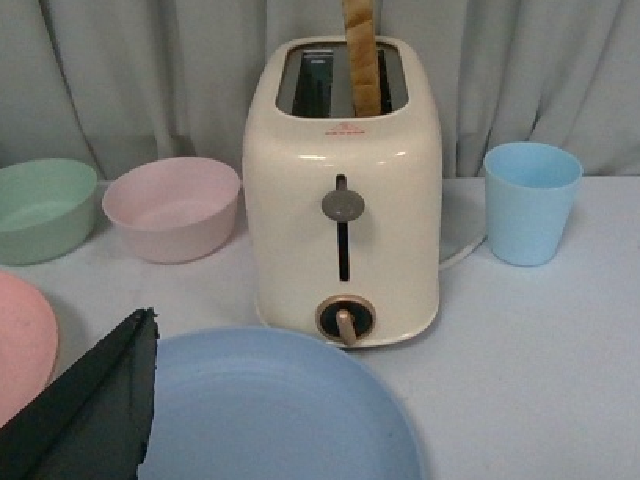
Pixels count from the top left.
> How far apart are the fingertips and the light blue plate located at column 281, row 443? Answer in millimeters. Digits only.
306
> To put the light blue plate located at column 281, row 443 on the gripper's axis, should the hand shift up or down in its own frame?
down
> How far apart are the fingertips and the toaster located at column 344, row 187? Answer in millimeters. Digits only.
259
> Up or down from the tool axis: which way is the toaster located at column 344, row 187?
down
